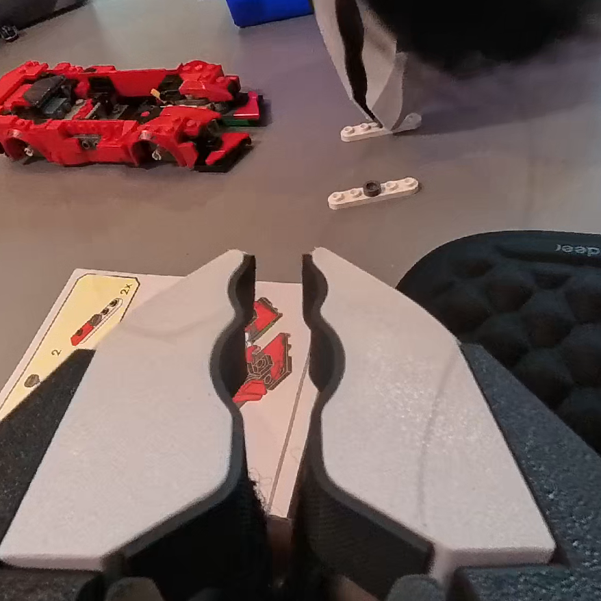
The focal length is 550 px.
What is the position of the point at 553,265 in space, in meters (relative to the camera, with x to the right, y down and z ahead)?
(0.081, -0.012, 0.182)

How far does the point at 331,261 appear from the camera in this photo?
120 mm

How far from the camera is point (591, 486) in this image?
0.073 m

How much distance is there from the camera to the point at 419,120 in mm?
273

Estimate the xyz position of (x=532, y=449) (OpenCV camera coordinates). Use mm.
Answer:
(32, 20, 78)

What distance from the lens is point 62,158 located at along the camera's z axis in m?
0.308

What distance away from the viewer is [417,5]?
0.201 m

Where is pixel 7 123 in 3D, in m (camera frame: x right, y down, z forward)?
(-0.164, -0.100, 0.300)

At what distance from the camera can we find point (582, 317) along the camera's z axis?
0.553ft

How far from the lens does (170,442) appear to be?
78mm

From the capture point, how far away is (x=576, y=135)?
0.248 m

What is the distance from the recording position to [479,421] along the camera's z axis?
82 mm
